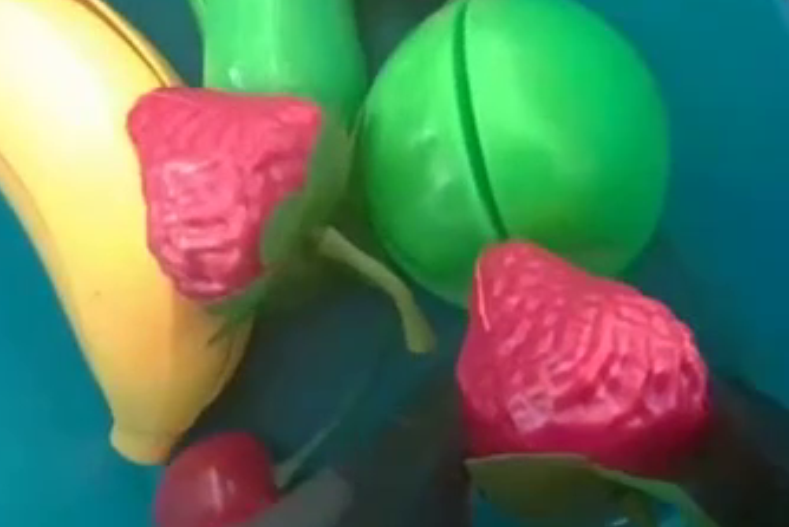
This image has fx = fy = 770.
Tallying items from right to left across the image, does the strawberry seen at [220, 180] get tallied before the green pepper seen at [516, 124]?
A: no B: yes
A
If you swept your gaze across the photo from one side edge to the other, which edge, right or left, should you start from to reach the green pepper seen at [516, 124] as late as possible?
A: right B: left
B
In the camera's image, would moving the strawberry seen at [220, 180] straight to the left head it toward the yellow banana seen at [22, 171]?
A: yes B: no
A
